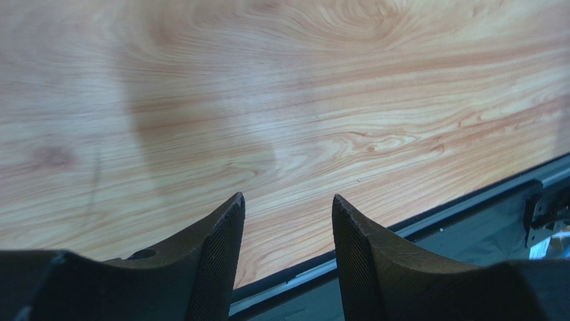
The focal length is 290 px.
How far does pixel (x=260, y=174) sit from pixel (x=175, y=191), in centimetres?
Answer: The distance of pixel (x=175, y=191) from pixel (x=260, y=174) is about 5.1 centimetres.
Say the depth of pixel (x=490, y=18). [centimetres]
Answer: Relative to the camera, pixel (x=490, y=18) sits at a depth of 22.0 centimetres.
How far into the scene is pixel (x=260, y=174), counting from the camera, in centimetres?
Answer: The estimated depth of pixel (x=260, y=174) from the camera is 18.0 centimetres.
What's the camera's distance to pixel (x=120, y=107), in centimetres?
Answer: From the viewpoint of this photo, pixel (x=120, y=107) is 13.8 centimetres away.
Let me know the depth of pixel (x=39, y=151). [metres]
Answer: Measured from the camera, pixel (x=39, y=151) is 0.131 metres away.
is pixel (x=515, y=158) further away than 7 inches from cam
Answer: yes
